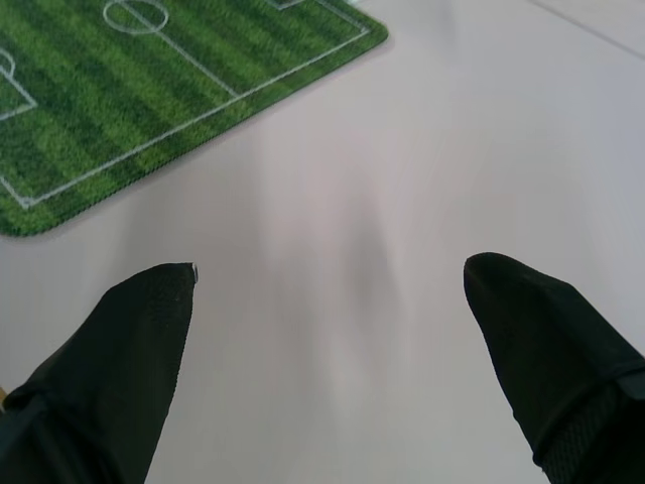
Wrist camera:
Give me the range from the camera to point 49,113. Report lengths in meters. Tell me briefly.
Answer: Close to 0.173 m.
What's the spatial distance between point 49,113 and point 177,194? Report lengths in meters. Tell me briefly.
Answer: roughly 0.073 m
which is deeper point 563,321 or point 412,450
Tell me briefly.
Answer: Point 412,450 is the farther one.
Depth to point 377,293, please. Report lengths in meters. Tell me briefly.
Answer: Its depth is about 0.151 m.
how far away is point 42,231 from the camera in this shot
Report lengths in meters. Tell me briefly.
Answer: The camera is 0.139 m from point 42,231.
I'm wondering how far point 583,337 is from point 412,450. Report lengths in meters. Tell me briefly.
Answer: roughly 0.078 m
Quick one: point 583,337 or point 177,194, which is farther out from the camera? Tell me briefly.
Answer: The more distant is point 177,194.
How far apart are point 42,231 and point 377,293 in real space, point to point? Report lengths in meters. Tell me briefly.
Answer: Roughly 0.122 m in a straight line.
